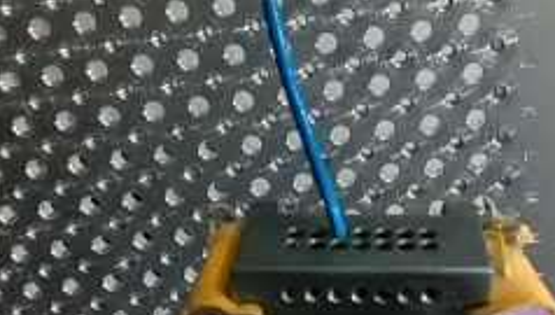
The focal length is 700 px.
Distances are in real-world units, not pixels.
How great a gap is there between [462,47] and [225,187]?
124 millimetres

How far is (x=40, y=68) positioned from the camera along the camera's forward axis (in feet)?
1.05

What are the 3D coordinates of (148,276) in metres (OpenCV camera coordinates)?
(-0.063, 0.058, 0.347)

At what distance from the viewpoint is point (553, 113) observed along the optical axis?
0.958ft

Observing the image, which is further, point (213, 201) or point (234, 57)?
point (213, 201)

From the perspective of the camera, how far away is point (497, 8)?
283mm

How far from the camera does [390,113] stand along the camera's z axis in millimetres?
303

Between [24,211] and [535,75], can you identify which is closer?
[535,75]

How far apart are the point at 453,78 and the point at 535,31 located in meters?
0.04

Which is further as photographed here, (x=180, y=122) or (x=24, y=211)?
(x=24, y=211)

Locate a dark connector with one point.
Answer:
[357,262]

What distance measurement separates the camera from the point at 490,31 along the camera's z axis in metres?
0.29

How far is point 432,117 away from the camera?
30.1 centimetres

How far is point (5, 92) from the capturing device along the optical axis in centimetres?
32.6

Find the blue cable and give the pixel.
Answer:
[292, 94]

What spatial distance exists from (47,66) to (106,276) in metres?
0.10

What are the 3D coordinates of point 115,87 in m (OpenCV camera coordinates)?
(-0.070, -0.030, 0.318)

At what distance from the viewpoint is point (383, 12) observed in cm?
29.1

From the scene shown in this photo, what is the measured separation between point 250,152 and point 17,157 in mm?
107
